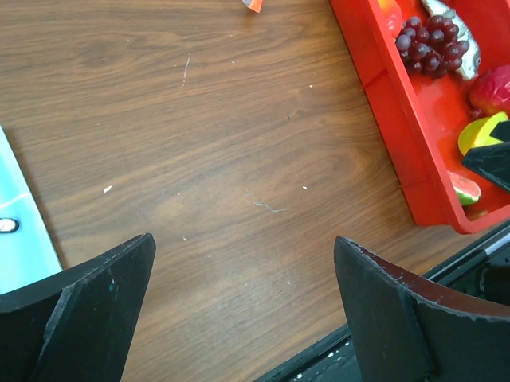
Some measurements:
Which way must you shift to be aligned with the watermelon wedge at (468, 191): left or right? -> right
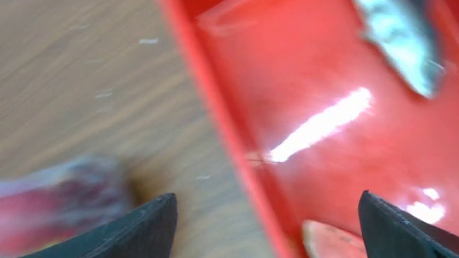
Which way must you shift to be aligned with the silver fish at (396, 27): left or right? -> right
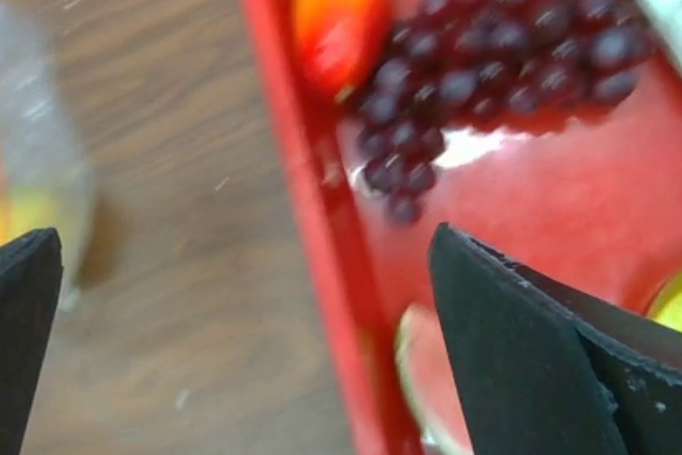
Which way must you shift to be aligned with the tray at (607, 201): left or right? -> right
